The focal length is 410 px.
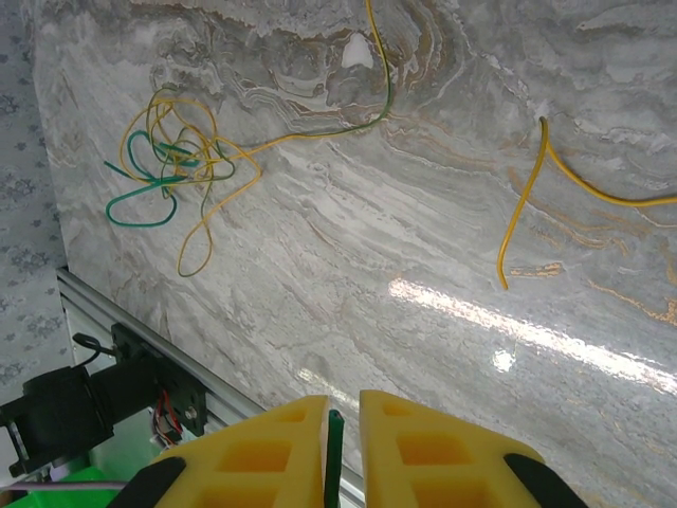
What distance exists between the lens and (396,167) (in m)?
0.23

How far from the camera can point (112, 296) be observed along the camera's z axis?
539mm

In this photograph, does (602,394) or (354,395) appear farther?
(354,395)

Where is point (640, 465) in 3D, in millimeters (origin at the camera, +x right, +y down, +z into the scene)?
(136, 96, 186)

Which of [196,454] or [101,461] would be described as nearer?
[196,454]

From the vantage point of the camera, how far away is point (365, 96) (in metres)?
0.23

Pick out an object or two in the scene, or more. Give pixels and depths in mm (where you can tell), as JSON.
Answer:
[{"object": "table", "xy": [444, 159], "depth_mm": 210}, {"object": "separate yellow cable", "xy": [514, 222]}]

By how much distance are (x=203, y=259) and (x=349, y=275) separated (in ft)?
0.56

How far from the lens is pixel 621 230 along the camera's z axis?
169mm

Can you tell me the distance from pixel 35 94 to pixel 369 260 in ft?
2.02

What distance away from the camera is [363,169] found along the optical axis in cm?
24.2

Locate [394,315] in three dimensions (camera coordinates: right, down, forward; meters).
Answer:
(0.033, 0.038, 0.254)

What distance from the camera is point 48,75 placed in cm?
49.8

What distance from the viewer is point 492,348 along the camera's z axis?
0.716 ft

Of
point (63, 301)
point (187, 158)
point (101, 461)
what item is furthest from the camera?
point (101, 461)

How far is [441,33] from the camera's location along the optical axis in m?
0.20

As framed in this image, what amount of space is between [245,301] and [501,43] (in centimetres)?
26.3

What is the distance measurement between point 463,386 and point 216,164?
0.24m
